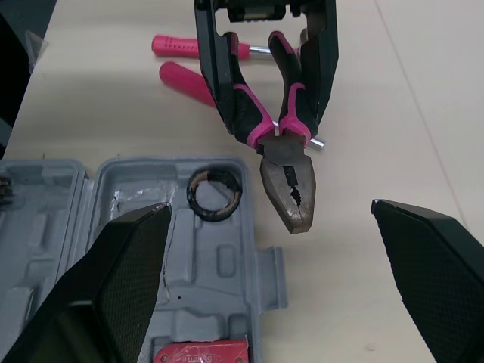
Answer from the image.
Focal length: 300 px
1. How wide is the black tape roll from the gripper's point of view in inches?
1.7 inches.
